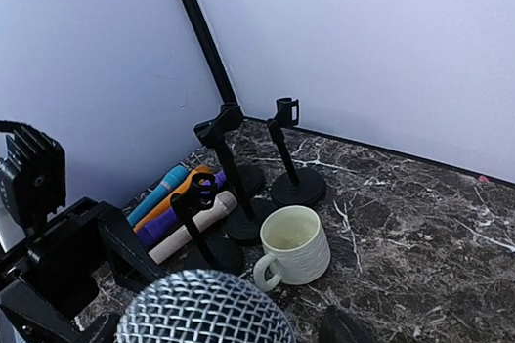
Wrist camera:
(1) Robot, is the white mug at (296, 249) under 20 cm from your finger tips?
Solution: No.
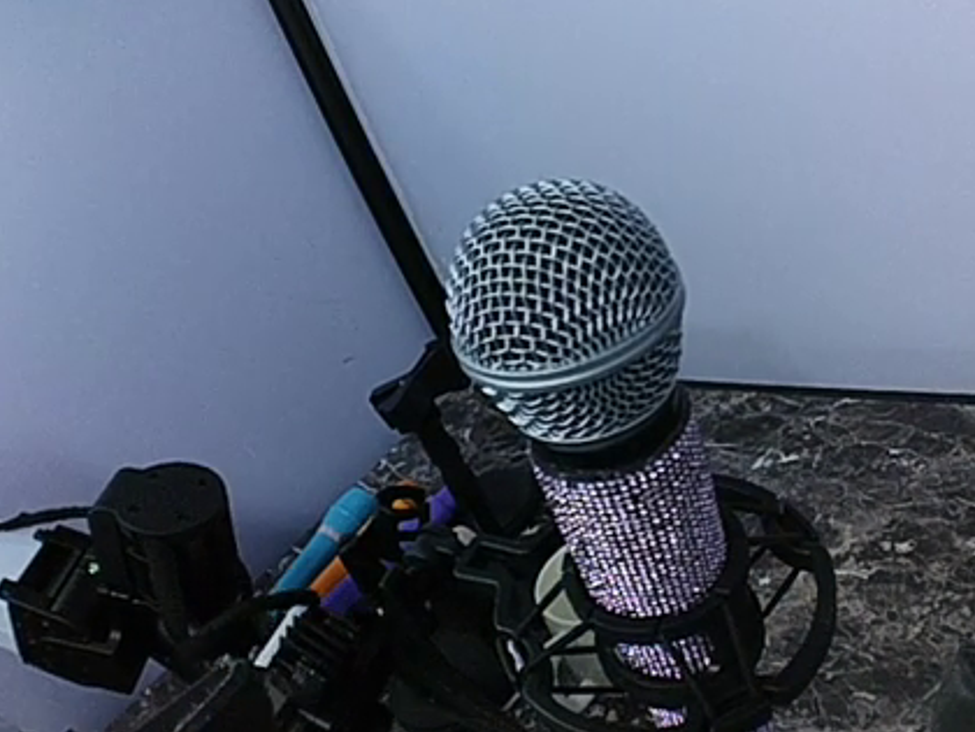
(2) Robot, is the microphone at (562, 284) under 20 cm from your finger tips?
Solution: Yes.
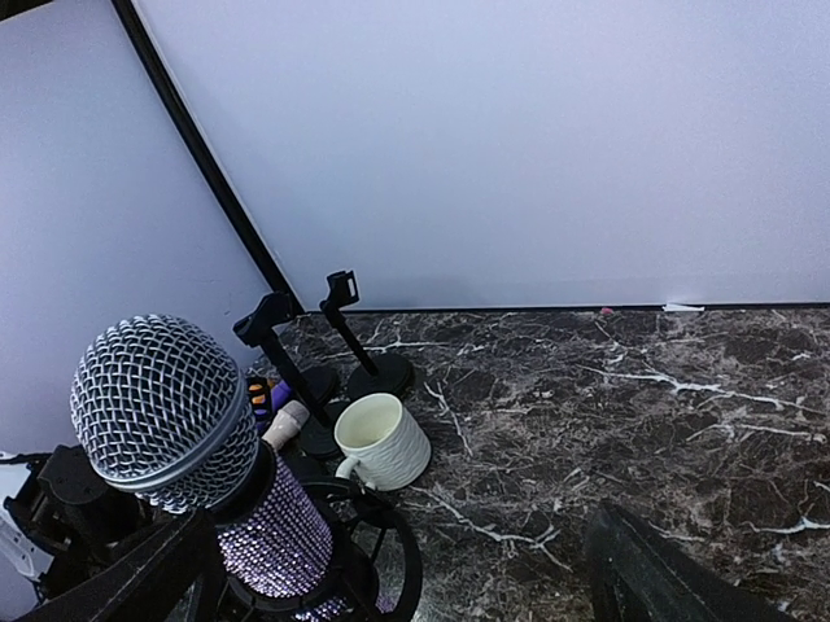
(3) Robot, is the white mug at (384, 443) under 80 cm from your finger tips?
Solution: Yes.
